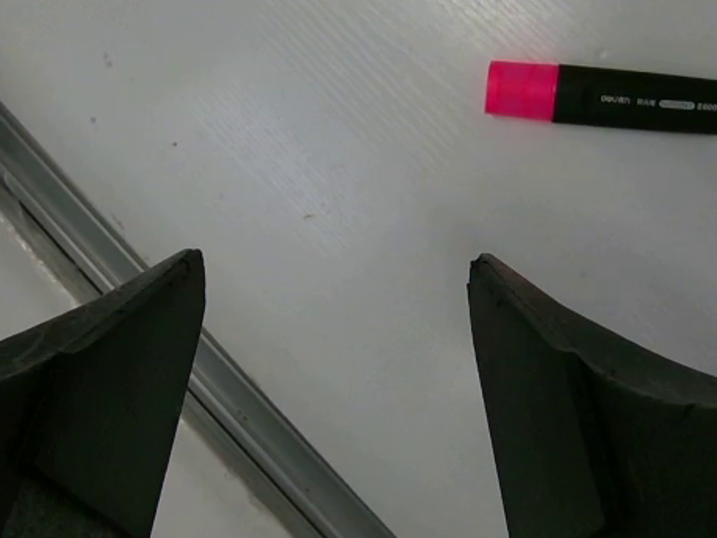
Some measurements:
Measured sideways from the fingers, the position of the pink cap is eight centimetres right.
The lateral move that lines the hand up with the pink-capped highlighter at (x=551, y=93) is nine centimetres right.
The scene depth at the pink-capped highlighter is twenty-eight centimetres.
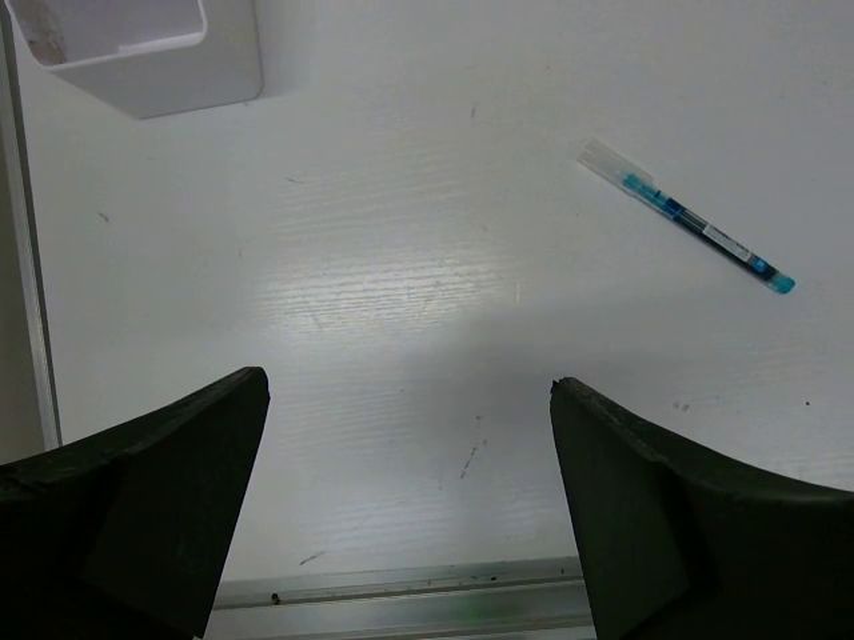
Measured sideways from the fingers, the position of the white compartment box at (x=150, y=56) is thirteen centimetres left.
The scene depth at the white compartment box is twenty-six centimetres.
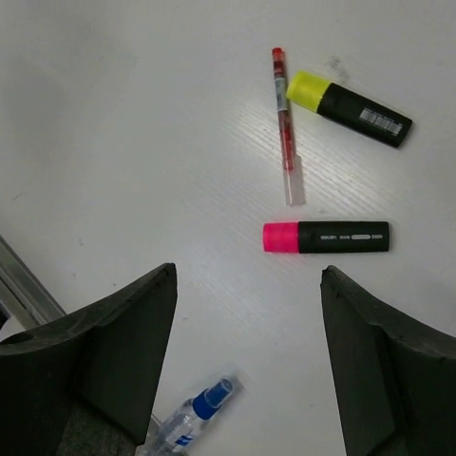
Measured sideways from the fingers, the position of the yellow-capped black highlighter at (x=315, y=94) is five centimetres right.
The scene depth at the pink-capped highlighter at (x=293, y=237) is thirty-one centimetres.
